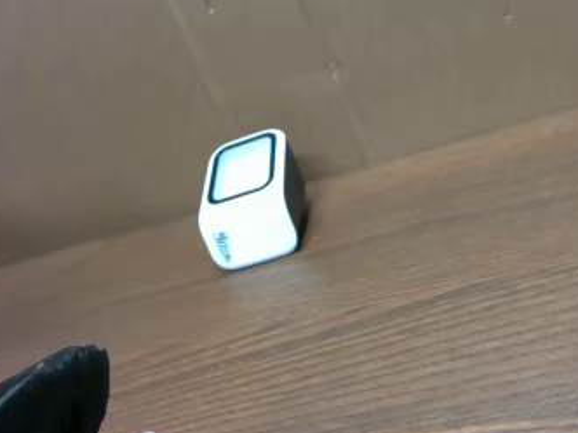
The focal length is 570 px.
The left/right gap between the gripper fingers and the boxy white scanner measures 11.5 cm left.
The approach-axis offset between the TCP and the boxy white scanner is 39.2 cm.
